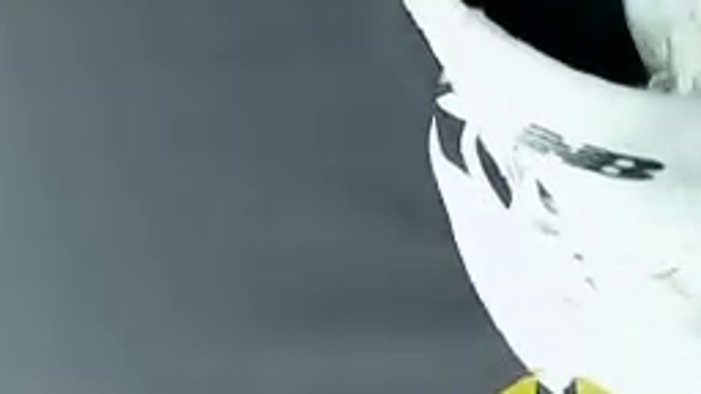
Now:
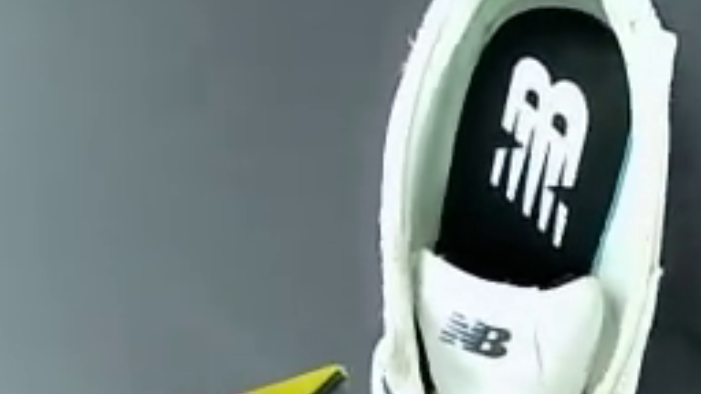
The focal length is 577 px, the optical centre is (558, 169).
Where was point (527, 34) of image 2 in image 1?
out of view
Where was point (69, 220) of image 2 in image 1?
[94, 196]
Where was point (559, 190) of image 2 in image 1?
out of view
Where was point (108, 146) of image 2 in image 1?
[107, 97]
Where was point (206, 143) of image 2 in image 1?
[198, 31]
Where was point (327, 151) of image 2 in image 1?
out of view
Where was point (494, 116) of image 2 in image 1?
out of view
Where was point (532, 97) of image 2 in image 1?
out of view
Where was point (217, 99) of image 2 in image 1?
out of view
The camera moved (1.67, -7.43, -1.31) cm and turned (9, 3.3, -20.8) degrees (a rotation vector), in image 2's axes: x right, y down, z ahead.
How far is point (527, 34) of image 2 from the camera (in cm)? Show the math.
Same point in image 1: out of view, so can't triangulate
Estimated depth: about 18.9 cm
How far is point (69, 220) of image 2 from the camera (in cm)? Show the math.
Same point in image 1: (94, 196)
Lens distortion: too large to triangulate
Estimated depth: about 24.7 cm
